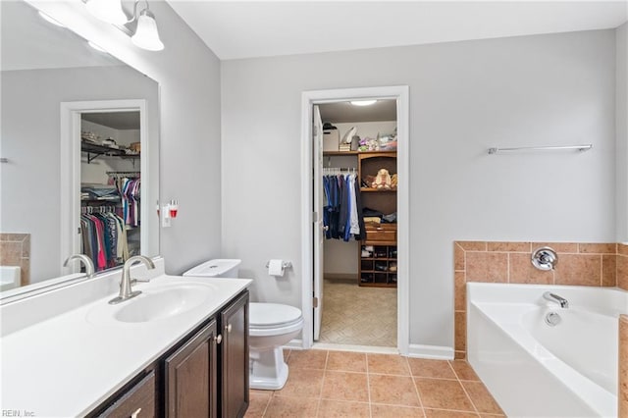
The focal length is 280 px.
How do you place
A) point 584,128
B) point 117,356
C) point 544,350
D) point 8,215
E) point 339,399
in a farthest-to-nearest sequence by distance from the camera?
point 584,128, point 339,399, point 544,350, point 8,215, point 117,356

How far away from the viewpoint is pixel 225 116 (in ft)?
7.57

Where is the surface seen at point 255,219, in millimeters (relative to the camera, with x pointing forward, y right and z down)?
(2287, -481, 85)

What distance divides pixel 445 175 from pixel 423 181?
0.17m

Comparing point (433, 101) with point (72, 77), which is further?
point (433, 101)

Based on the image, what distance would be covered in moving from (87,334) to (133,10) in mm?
1549

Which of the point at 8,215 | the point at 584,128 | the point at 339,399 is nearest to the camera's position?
the point at 8,215

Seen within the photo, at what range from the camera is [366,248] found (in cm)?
387

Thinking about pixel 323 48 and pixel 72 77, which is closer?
pixel 72 77

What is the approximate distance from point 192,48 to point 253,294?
1891 millimetres

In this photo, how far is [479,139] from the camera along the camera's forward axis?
2.04m

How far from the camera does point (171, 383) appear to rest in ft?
2.77

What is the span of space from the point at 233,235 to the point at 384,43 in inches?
75.2

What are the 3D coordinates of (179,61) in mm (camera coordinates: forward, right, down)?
(1779, -865, -947)

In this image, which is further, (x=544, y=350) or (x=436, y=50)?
(x=436, y=50)

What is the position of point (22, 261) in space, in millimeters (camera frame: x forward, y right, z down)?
(951, -1000, 180)

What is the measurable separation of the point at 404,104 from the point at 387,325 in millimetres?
1985

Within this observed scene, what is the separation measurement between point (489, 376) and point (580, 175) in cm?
152

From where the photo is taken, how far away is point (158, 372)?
81cm

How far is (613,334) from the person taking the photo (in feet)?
5.59

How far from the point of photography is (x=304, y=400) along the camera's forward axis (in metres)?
1.64

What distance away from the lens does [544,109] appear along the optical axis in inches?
77.9

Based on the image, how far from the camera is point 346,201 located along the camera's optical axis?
3650mm
